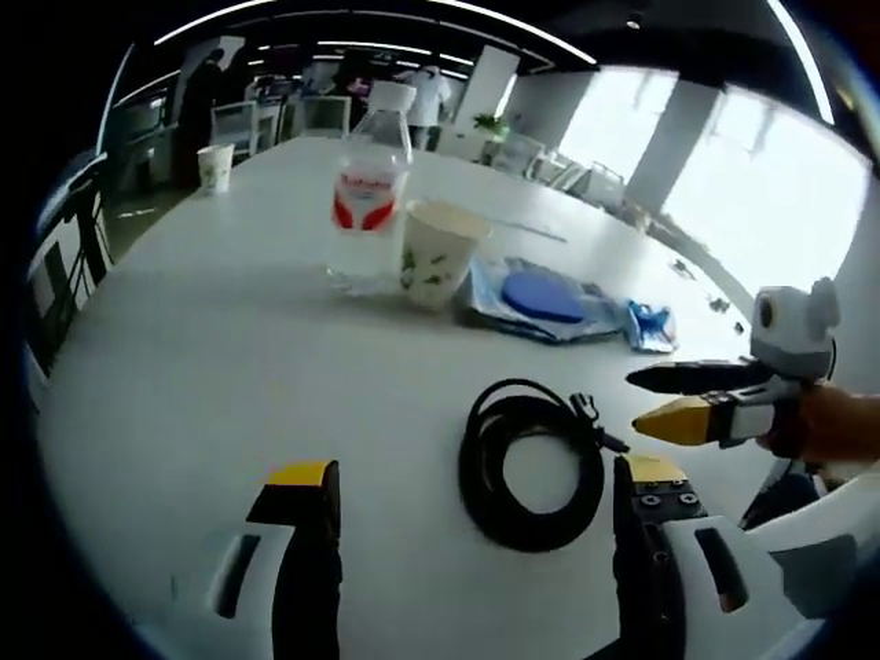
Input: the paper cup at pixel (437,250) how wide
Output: 5.6 cm
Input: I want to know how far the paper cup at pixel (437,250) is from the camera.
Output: 20.9 cm
